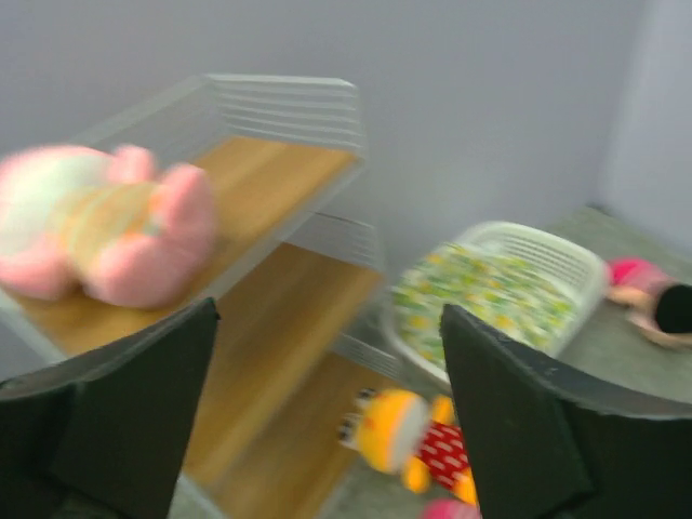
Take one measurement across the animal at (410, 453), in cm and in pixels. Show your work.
Physical size ≈ 11.2 cm
Edge pixels: (404, 484), (422, 398)
Size in pixels = √((422 − 404)² + (484 − 398)²) = 88 px
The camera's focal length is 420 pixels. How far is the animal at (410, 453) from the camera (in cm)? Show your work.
Distance = focal length × physical size ÷ size in pixels = 420 × 11.2 ÷ 88 = 53.5 cm
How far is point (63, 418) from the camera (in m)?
0.071
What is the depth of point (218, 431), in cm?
39.9
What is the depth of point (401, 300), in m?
0.678
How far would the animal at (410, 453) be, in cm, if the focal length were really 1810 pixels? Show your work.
Distance = focal length × physical size ÷ size in pixels = 1810 × 11.2 ÷ 88 = 230.4 cm
